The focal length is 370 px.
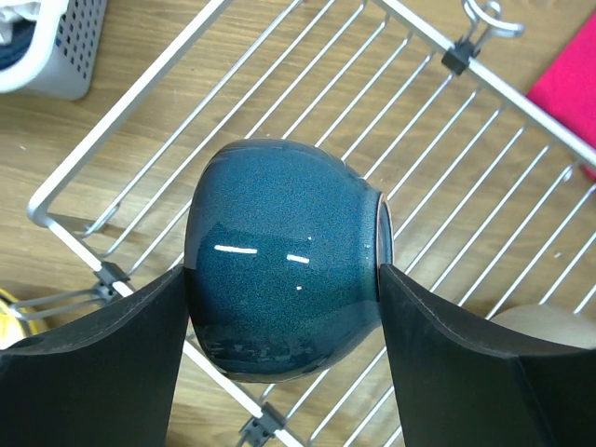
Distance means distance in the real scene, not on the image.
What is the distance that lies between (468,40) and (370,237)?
0.724 feet

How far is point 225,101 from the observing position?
0.34 meters

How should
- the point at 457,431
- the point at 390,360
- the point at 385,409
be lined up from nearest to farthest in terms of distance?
the point at 457,431 → the point at 390,360 → the point at 385,409

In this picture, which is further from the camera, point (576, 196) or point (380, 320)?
point (576, 196)

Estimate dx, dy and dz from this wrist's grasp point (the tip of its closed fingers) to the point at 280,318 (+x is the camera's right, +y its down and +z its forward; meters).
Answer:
(-0.001, 0.013, -0.023)

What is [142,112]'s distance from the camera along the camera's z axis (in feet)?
1.14

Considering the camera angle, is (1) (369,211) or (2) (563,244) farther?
(2) (563,244)

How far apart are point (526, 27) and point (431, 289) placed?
26.5 cm

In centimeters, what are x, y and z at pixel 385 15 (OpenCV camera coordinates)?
(8.1, -20.2, 34.8)

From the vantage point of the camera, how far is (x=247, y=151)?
0.468ft

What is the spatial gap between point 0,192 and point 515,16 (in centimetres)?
51.9

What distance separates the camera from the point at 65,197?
34.1 centimetres

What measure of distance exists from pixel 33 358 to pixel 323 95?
0.32m

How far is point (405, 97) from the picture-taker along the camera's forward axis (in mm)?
339

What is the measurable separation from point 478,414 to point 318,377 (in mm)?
265

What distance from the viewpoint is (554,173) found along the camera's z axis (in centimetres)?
32.8

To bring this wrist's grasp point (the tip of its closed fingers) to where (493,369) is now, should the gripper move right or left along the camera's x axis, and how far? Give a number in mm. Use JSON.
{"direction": "right", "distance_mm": 36}

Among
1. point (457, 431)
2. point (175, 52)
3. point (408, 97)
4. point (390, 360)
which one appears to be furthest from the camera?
point (408, 97)

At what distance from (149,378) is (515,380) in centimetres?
9.4

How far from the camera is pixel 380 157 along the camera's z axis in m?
0.33

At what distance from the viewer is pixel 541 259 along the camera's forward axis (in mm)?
320

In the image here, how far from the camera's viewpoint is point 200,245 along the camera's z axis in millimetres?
132

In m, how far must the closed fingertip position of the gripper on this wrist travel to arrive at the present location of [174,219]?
0.20

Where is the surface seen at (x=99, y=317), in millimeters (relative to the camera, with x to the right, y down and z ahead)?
(-52, 24, 94)

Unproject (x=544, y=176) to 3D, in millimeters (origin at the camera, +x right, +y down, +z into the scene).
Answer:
(221, -44, 328)

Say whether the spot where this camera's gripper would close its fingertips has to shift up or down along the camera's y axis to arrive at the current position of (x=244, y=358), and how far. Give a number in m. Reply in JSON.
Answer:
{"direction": "down", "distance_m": 0.028}

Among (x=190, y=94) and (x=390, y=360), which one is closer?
(x=390, y=360)
